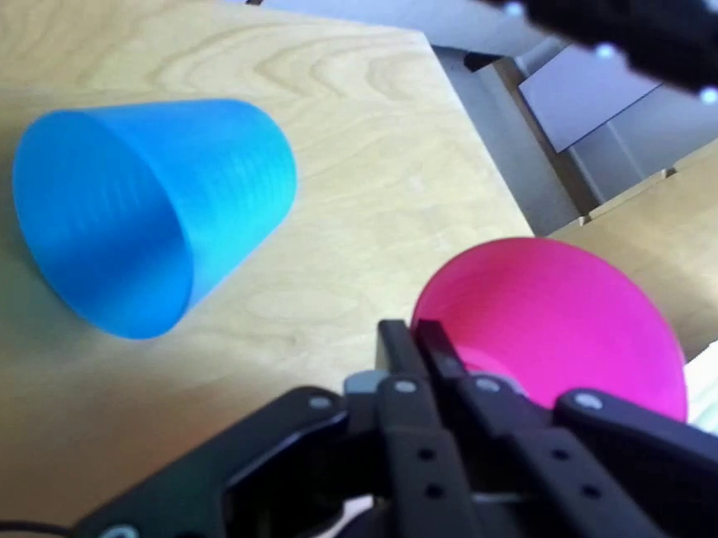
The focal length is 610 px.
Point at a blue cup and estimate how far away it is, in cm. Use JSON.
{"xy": [116, 242], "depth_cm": 21.5}
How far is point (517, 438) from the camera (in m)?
0.101
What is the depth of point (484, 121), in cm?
224.8
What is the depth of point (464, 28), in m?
2.052
